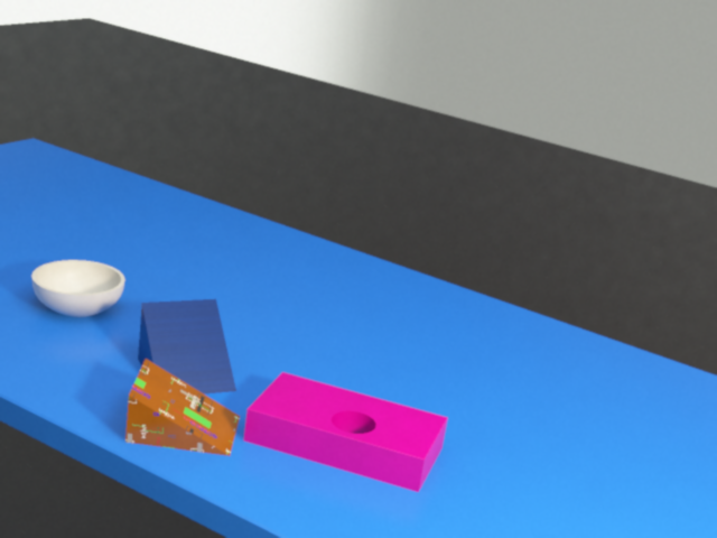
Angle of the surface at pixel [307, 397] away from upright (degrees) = 90°
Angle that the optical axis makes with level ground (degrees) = 21°
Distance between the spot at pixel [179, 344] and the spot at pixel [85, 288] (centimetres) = 21 centimetres
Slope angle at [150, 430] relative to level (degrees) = 90°
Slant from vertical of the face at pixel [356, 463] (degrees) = 0°
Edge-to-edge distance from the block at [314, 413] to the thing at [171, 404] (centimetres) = 1 centimetre
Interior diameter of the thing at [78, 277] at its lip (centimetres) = 9 centimetres
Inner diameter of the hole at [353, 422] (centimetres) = 4 centimetres
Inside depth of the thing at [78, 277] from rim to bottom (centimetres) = 3 centimetres
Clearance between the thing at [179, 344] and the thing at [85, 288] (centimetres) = 9 centimetres
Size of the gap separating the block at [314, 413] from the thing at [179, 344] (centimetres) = 5 centimetres
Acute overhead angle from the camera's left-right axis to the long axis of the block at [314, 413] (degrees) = 18°
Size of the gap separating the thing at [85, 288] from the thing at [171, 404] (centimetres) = 18 centimetres
